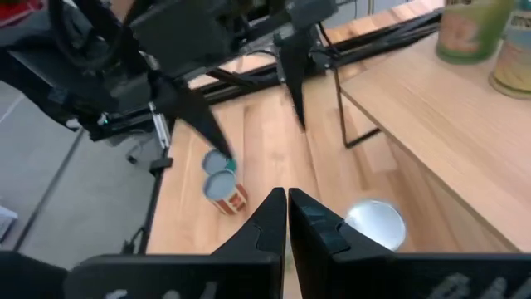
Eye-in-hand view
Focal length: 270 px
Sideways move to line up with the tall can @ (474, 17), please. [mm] 223 mm right
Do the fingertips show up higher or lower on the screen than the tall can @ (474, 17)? lower
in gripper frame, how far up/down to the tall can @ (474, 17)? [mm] 90 mm up
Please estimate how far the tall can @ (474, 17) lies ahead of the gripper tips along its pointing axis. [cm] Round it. roughly 23 cm
